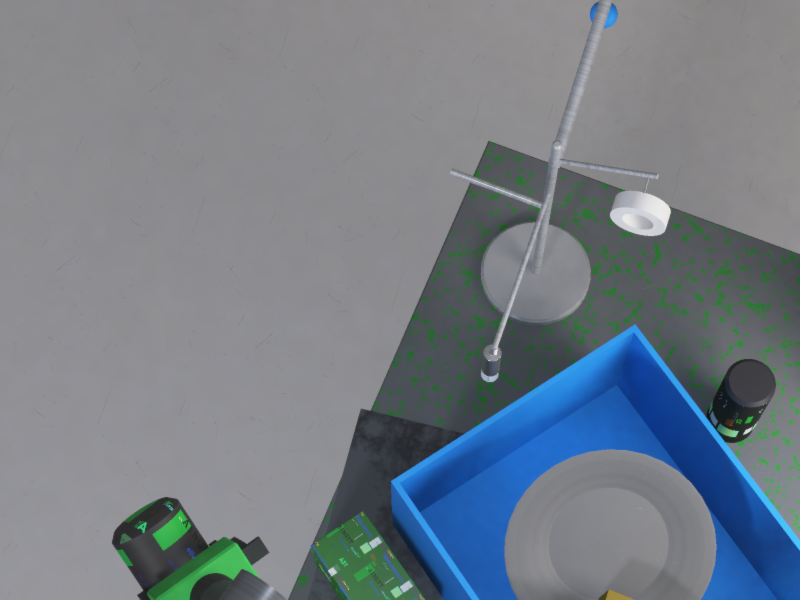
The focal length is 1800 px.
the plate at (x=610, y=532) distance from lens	1.78 metres
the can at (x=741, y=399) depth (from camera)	1.85 metres
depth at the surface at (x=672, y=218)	2.07 metres
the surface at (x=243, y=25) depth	2.99 metres
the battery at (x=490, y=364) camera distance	1.81 metres
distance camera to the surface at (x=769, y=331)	2.02 metres
